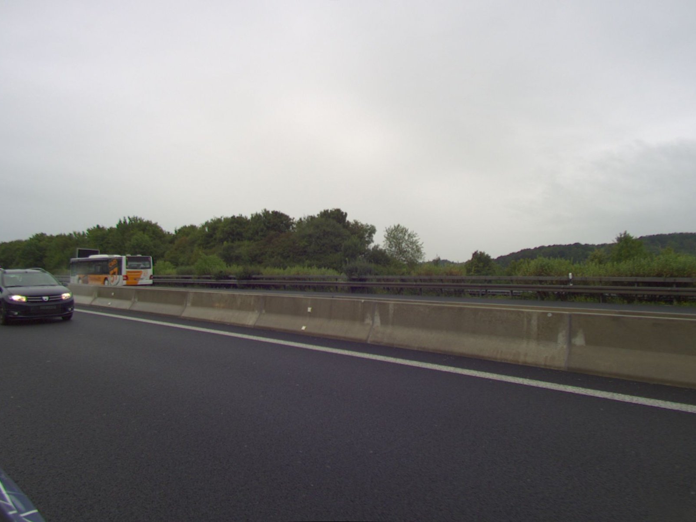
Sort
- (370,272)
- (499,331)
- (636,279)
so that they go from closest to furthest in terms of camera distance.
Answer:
(499,331), (636,279), (370,272)

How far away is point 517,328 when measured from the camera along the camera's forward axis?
6811 mm

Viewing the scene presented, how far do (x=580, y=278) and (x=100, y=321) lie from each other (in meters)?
19.6

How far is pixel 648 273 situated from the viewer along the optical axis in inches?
738

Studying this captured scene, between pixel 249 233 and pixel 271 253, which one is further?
pixel 249 233

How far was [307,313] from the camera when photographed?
383 inches

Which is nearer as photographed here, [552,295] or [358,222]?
[552,295]

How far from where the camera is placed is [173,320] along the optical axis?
12.4 m

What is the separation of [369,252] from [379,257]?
259 centimetres

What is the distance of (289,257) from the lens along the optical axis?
67.0 metres

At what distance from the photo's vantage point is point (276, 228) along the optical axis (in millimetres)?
75965

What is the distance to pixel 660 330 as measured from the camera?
5683mm

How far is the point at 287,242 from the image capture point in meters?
71.8

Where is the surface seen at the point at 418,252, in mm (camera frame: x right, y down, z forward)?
(12486, -1587, 77469)

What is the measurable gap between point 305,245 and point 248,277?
31184 mm

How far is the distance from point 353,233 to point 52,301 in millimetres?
61832

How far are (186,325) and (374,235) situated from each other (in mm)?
62183

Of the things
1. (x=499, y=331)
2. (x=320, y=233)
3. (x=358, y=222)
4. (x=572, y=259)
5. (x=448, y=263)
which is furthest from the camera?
(x=358, y=222)

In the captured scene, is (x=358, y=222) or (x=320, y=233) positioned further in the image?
(x=358, y=222)

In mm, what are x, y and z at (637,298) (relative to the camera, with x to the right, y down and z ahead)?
(12520, 1554, 19133)

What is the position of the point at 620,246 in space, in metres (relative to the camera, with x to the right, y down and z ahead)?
(26.02, -1.31, 42.18)

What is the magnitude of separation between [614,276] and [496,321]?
16.1m

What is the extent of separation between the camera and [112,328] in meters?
10.9
